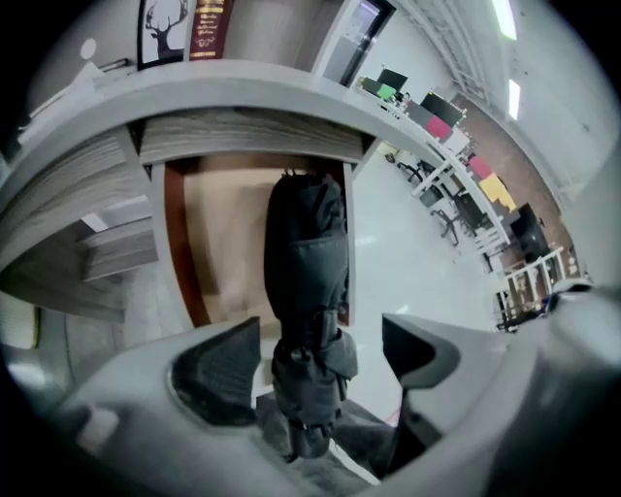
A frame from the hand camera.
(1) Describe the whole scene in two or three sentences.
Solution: A fisheye view shows a gripper in front of a grey wood-look desk with a drawer pulled out and a dark, folded fabric item that looks like an umbrella. A picture of a stag's head and a dark red book-like item with gold lettering stand above the drawer. On the right is a bright office with a pale floor, desks, monitors, chairs and colourful panels.
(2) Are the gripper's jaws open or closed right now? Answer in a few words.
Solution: They are open.
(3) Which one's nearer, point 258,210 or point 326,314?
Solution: point 326,314
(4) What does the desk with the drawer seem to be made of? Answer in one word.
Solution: Wood
